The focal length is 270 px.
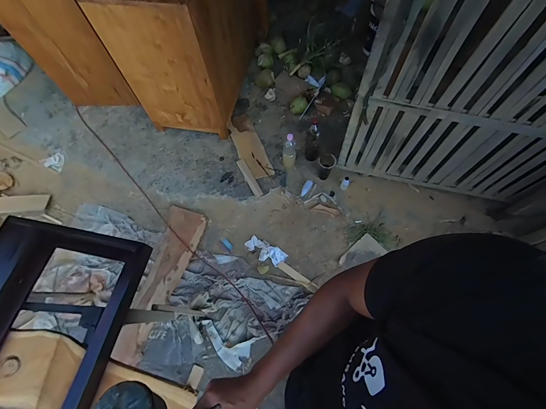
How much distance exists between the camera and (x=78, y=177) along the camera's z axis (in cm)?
171.3

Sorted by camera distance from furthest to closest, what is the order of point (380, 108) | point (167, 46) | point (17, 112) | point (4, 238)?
point (17, 112)
point (167, 46)
point (380, 108)
point (4, 238)

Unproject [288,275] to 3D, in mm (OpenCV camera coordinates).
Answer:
(83, 391, 1479)

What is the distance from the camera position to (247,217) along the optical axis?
159.1 cm

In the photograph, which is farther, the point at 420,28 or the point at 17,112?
the point at 17,112

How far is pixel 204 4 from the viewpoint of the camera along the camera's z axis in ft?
3.86

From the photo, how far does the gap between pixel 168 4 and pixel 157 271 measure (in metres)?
1.26

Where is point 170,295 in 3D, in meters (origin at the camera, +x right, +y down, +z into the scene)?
(-0.552, 0.490, 1.455)

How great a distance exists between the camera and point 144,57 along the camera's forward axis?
1303 millimetres

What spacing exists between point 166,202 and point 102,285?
1.881ft

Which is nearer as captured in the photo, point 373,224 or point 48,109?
point 373,224

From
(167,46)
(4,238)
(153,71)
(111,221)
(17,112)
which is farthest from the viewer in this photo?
(17,112)

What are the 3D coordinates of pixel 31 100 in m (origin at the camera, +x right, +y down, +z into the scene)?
(-1.679, -0.721, 1.872)

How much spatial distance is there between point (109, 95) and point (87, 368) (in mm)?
1767

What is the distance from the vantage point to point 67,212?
65.56 inches

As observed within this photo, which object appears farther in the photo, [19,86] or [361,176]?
[19,86]

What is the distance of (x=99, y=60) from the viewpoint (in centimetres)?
159.6

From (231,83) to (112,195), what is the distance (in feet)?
3.37

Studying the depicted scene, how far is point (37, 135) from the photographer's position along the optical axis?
5.932 feet

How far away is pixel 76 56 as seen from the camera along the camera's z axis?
1.56 meters

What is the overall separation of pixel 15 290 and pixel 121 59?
1.11m

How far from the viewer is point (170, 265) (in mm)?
1480

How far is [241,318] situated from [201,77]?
1.25 metres
